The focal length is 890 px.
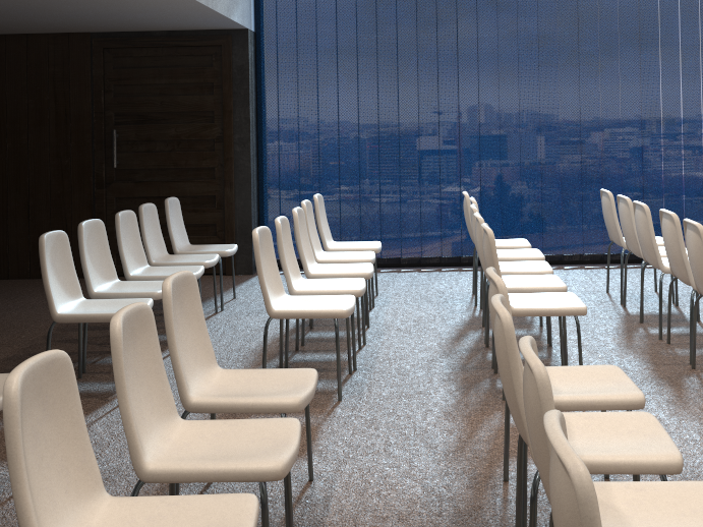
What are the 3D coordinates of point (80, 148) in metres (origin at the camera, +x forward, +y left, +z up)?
(9.04, 2.70, 1.16)

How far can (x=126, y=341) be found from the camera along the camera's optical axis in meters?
2.93

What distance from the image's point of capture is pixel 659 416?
14.7ft

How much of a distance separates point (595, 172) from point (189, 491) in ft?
20.3

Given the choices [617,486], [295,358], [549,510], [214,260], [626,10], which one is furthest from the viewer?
[626,10]

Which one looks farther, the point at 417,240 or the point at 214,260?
the point at 417,240

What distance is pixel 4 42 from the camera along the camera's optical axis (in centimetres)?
895

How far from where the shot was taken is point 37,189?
9.14m

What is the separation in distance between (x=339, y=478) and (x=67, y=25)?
600cm

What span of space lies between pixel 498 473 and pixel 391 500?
502 mm

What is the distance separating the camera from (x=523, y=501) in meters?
3.27

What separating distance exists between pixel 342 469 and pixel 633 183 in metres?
5.89

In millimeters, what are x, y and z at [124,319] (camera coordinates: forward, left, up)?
(2867, 696, -165)

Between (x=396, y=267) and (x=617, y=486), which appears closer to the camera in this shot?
(x=617, y=486)

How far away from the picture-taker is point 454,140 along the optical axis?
8957 millimetres

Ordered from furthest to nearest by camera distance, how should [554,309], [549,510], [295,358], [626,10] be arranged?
[626,10]
[295,358]
[554,309]
[549,510]

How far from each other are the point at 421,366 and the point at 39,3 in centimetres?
408

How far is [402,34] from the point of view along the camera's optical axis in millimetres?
8820

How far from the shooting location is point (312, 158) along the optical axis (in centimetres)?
911

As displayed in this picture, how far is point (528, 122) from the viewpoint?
349 inches

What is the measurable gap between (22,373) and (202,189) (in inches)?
272

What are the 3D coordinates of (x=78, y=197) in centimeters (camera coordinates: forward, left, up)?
(912, 272, 67)
